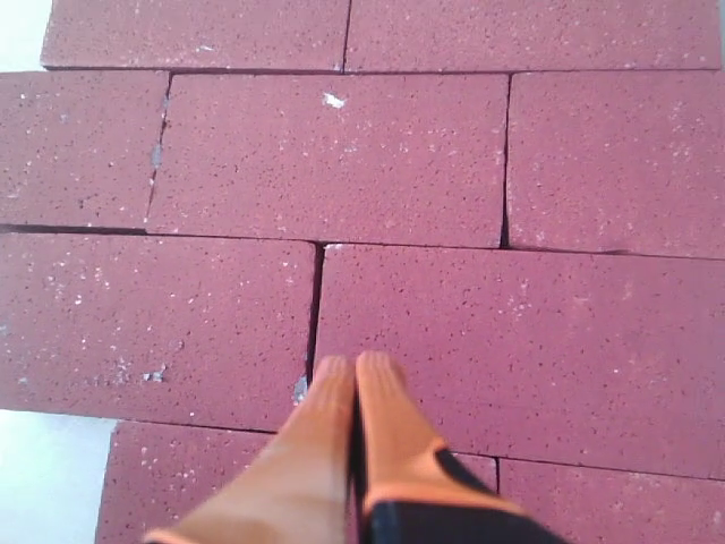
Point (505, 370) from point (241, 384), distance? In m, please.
Approx. 0.163 m.
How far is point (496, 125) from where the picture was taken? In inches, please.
Approx. 14.3 in.
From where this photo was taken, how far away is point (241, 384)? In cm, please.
Approx. 35.4 cm.
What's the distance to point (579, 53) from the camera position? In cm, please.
Approx. 36.3 cm.
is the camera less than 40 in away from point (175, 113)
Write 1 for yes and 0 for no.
1
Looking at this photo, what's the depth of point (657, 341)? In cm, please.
Approx. 32.1 cm.
